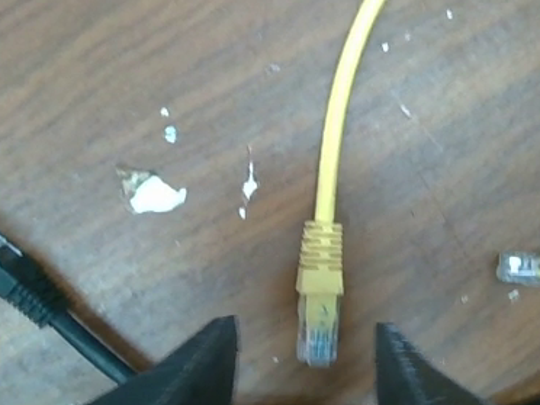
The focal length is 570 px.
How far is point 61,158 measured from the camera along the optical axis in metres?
0.19

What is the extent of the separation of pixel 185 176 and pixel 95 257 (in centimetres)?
3.9

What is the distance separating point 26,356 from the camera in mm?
190

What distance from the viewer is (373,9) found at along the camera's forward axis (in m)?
0.17

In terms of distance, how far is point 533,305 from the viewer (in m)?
0.18

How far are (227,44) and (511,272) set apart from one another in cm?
11.5

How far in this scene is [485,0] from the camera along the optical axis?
176 millimetres

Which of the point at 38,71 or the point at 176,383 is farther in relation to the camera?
the point at 38,71

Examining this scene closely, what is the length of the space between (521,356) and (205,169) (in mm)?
121

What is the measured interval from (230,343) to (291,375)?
0.06 m

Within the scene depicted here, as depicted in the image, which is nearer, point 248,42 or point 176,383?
point 176,383

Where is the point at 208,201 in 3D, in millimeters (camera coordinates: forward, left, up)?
(185, 19, 0)

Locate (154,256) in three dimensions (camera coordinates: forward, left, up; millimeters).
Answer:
(186, 37, -17)

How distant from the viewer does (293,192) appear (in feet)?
0.60

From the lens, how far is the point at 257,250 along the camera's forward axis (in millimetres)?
184

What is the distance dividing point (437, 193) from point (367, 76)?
44 mm

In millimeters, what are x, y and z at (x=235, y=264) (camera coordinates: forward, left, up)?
(184, 11, -20)

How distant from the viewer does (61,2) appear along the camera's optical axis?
18.7 cm

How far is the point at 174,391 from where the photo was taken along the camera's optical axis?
0.314ft

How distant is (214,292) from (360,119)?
73 millimetres

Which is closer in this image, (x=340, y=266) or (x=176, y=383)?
(x=176, y=383)
